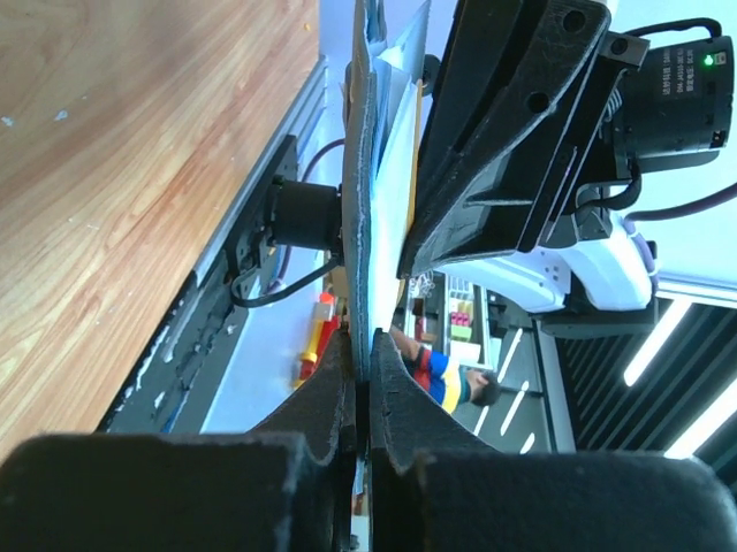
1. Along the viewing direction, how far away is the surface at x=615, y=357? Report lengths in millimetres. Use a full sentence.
In camera coordinates, the surface at x=615, y=357 has a depth of 4024 millimetres.
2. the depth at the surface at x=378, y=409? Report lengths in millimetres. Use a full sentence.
Measured from the camera, the surface at x=378, y=409 is 87 millimetres away.
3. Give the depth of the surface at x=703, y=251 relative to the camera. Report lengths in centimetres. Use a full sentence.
In this image, the depth of the surface at x=703, y=251 is roughly 79.7 centimetres.
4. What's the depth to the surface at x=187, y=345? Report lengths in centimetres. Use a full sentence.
The surface at x=187, y=345 is at a depth of 34.0 centimetres.
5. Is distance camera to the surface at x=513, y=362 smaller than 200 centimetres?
no
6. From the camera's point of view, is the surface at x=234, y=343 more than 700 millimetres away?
no
